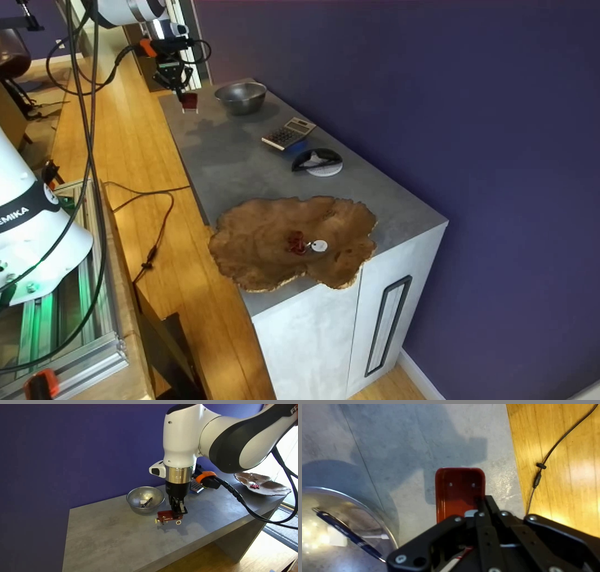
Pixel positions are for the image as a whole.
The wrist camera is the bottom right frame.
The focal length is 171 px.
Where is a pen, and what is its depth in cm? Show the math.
Pixel: (348, 533)
Endpoints: (315, 508), (382, 557)
Apparent size = sqrt((382 - 315)^2 + (557 - 508)^2) = 83 px
Real size ≈ 12.6 cm
Distance from the camera = focal length * real size / apparent size = 171 * 12.6 / 83 = 26.0 cm
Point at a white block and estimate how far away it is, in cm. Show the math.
Pixel: (336, 538)
Endpoints: (327, 533), (345, 546)
Apparent size = sqrt((345 - 327)^2 + (546 - 533)^2) = 22 px
Real size ≈ 3.6 cm
Distance from the camera = focal length * real size / apparent size = 171 * 3.6 / 22 = 28.0 cm
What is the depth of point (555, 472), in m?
1.017
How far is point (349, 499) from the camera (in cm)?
21.8
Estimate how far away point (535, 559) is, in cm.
7.6
